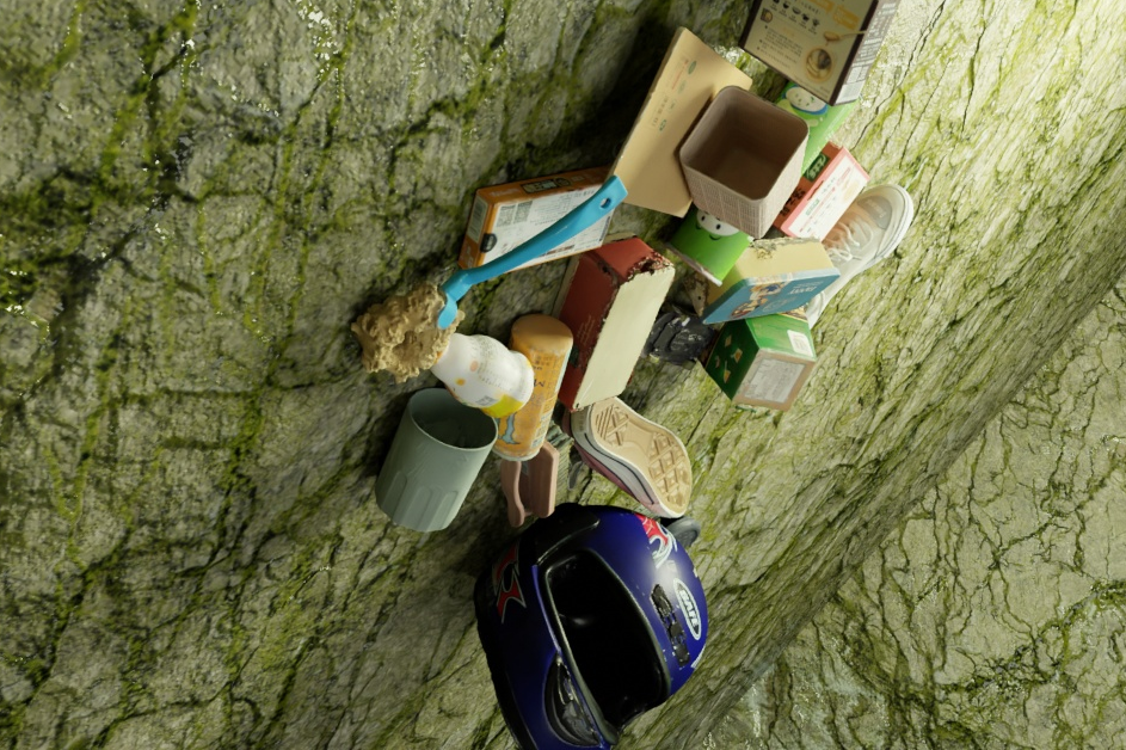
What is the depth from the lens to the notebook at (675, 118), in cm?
95.8
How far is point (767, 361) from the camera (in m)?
1.230
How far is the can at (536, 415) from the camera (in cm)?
104.5
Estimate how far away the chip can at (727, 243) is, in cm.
109.8
